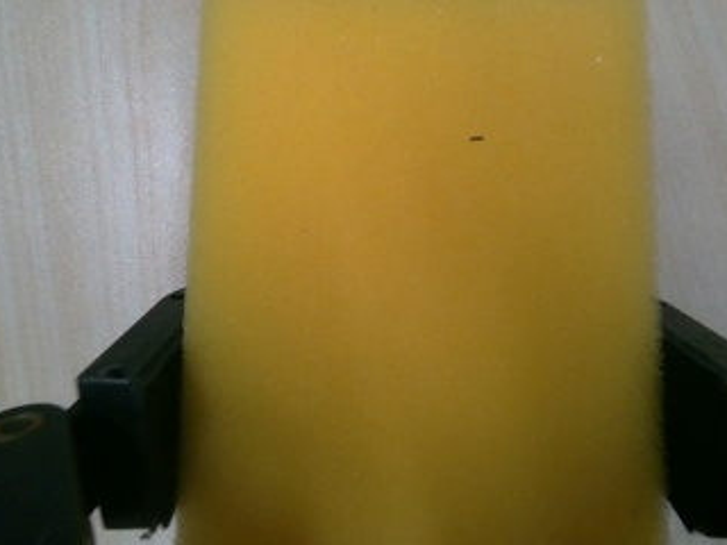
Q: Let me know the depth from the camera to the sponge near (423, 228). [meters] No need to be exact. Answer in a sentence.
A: It's 0.06 metres away.
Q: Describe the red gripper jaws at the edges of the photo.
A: The gripper jaws are black, not red, and they sit on either side of the object in the middle.
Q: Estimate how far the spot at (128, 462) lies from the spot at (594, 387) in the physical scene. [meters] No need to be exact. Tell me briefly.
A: About 0.06 metres, straight-line.
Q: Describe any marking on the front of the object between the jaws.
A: There is a small dark speck on its upper part, right of centre.
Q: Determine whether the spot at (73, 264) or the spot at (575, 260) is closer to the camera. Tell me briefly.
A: Should be the spot at (575, 260).
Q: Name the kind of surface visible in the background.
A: A pale surface with a wood-grain look
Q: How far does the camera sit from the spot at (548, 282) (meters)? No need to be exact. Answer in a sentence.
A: I'd say 0.06 metres.
